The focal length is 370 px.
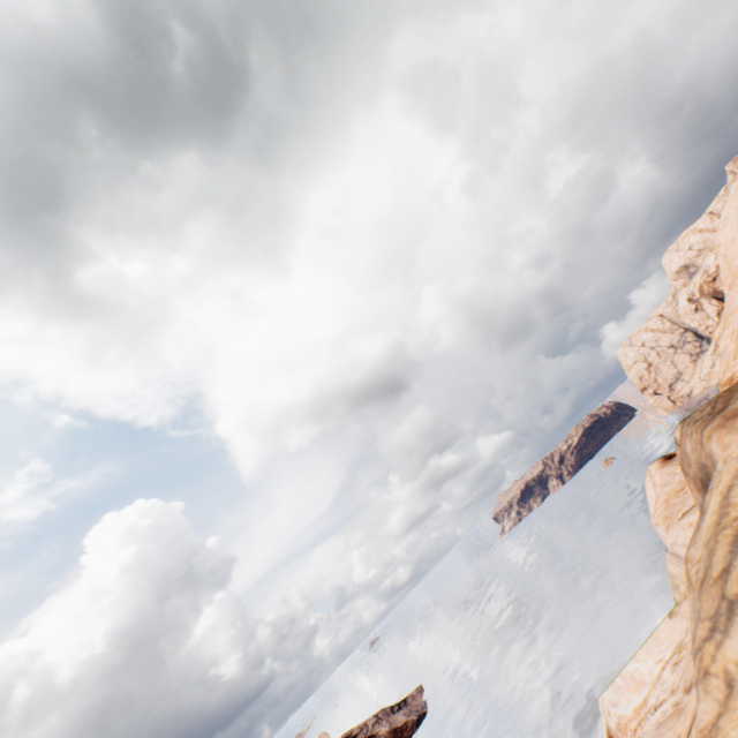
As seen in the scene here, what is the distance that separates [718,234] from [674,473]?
13763 millimetres

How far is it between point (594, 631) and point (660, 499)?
2116 inches

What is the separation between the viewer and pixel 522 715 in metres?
56.3

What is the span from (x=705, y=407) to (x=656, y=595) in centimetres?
6181

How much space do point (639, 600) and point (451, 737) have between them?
4415cm

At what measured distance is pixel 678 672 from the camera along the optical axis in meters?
11.4

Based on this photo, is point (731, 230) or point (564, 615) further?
point (564, 615)

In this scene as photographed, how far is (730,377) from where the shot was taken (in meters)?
15.6

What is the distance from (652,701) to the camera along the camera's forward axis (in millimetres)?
12711

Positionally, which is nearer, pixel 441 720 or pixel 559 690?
pixel 559 690

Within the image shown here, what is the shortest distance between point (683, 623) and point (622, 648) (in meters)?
52.3

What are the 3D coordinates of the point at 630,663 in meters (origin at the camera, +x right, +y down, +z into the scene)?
(10.48, 11.82, 14.80)

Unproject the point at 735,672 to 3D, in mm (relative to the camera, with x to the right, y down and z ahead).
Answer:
(5585, 4635, 5629)

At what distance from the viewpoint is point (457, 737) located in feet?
220

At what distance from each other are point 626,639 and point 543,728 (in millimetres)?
16524

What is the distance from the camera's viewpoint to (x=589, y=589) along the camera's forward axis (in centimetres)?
7200

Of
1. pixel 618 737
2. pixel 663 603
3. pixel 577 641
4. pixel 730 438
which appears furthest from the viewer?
pixel 577 641

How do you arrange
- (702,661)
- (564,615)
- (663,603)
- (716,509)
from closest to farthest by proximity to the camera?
(702,661) < (716,509) < (663,603) < (564,615)

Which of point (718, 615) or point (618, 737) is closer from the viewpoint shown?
point (718, 615)

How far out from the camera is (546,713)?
52.3 m

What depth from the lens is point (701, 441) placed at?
10.3 m

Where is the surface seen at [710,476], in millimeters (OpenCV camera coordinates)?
(9092, 2867, 9812)

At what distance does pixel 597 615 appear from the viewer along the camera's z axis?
2445 inches
